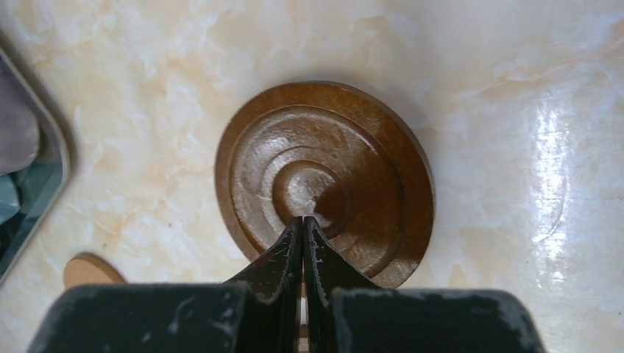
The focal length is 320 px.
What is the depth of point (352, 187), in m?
0.139
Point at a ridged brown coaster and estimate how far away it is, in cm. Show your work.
Pixel: (321, 156)
Edge pixels: (217, 155), (433, 199)
Span in pixels = √((433 − 217)² + (199 − 155)²) = 220 px
Actual span ≈ 10.3 cm
Distance = focal length × actual span / span in pixels = 320 × 10.3 / 220 = 15.0 cm
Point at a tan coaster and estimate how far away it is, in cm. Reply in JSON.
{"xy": [87, 268], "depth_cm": 26.2}
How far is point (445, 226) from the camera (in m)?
0.137
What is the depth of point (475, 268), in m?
0.137
